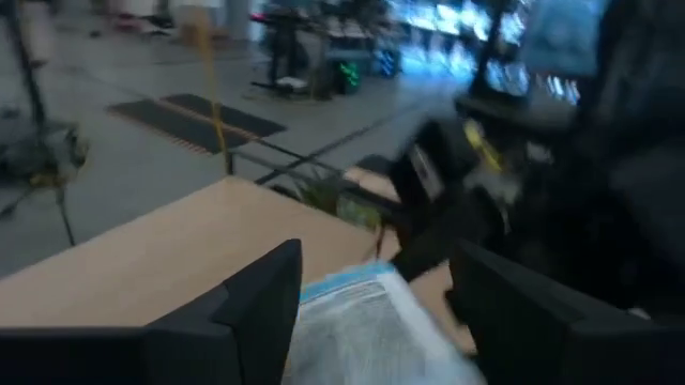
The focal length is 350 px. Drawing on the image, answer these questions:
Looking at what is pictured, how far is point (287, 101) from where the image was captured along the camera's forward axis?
14.058 feet

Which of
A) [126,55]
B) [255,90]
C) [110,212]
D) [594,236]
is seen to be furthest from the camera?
[126,55]

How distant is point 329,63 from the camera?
4689mm

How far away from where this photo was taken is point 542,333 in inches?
2.51

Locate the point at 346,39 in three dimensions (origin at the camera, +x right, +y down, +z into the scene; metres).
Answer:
(0.008, -2.098, 4.626)

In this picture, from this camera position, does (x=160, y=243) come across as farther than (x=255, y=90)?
No

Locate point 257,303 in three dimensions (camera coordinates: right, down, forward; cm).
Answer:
(-1.7, 2.1, 6.8)

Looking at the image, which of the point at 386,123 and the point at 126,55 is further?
the point at 126,55

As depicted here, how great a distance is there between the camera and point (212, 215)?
337mm

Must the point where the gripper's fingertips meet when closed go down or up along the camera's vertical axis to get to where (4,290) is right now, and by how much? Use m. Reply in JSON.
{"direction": "down", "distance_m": 0.045}

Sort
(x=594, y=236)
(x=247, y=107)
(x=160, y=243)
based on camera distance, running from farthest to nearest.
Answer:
(x=247, y=107) → (x=160, y=243) → (x=594, y=236)

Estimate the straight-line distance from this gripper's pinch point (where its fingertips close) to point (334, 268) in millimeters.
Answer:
192

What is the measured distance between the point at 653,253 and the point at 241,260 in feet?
0.850

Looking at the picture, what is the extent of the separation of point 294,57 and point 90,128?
2567 mm

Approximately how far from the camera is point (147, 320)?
22.6 cm

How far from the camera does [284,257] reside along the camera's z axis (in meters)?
0.091

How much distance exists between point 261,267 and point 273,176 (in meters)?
2.498

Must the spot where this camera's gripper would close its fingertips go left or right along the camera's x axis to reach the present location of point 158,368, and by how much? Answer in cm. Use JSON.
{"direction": "left", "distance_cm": 3.2}

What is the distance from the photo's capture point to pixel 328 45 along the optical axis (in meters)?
4.609

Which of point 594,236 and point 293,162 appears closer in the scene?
point 594,236

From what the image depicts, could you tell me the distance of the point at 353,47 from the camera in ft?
15.379

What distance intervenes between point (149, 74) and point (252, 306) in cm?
505.7

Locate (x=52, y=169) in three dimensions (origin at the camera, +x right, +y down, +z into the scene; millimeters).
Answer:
(-1886, -168, 2208)

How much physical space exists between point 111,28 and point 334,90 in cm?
370.6

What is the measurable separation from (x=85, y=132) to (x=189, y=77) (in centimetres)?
190.8

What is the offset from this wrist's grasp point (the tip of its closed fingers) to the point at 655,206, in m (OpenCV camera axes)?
(0.102, -0.015, 0.014)

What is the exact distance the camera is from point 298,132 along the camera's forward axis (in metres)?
3.402
